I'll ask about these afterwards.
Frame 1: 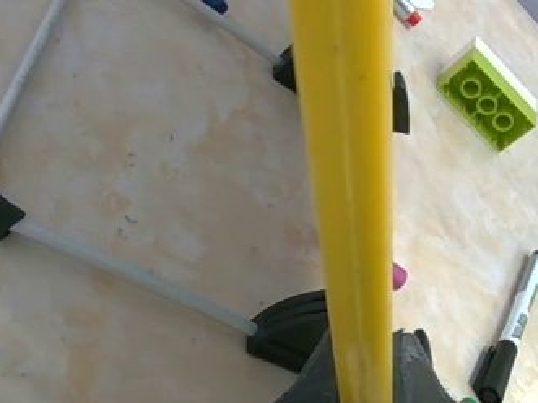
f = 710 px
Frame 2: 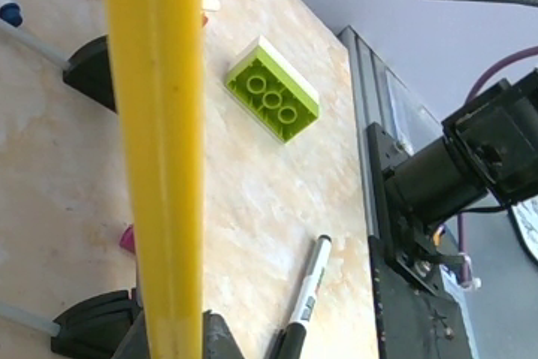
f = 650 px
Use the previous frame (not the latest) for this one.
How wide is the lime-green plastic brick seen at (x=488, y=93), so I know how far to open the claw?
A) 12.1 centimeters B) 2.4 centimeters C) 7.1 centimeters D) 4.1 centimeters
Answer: D
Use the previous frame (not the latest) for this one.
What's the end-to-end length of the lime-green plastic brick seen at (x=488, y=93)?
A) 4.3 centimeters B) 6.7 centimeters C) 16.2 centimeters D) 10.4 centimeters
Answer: B
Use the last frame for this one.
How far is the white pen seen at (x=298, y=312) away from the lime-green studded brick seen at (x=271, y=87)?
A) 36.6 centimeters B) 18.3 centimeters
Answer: B
